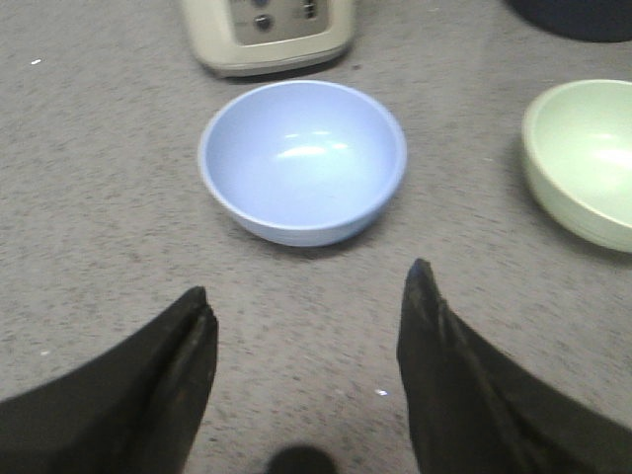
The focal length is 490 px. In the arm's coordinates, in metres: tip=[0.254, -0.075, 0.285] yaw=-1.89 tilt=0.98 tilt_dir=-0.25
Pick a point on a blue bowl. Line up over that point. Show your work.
Blue bowl: pixel (301, 158)
Spot straight below the gripper: (331, 470)
Error right in the image ≈ -0.023 m
Error up in the image ≈ 0.209 m
Image right, in the arm's axes = (cos(yaw), sin(yaw)) = (cos(-1.89), sin(-1.89)) = (-0.314, -0.949)
Image up, in the arm's axes = (-sin(yaw), cos(yaw)) = (0.949, -0.314)
Move = error right × image right + error up × image up = -0.023 × (-0.314, -0.949) + 0.209 × (0.949, -0.314) = (0.206, -0.044) m
Goal = tip + move = (0.254, -0.075) + (0.206, -0.044) = (0.460, -0.119) m
Length of the move = √(0.206² + (-0.044)²) = 0.211 m
Lined up to begin with (within 0.02 m)? 0.211 ≥ 0.02, so no
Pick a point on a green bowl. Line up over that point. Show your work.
Green bowl: pixel (578, 123)
Spot straight below the gripper: (331, 470)
Error right in the image ≈ 0.180 m
Error up in the image ≈ 0.226 m
Image right, in the arm's axes = (cos(yaw), sin(yaw)) = (cos(-1.89), sin(-1.89)) = (-0.314, -0.949)
Image up, in the arm's axes = (-sin(yaw), cos(yaw)) = (0.949, -0.314)
Move = error right × image right + error up × image up = 0.180 × (-0.314, -0.949) + 0.226 × (0.949, -0.314) = (0.158, -0.242) m
Goal = tip + move = (0.254, -0.075) + (0.158, -0.242) = (0.412, -0.317) m
Length of the move = √(0.158² + (-0.242)²) = 0.289 m
Lined up to begin with (within 0.02 m)? 0.289 ≥ 0.02, so no
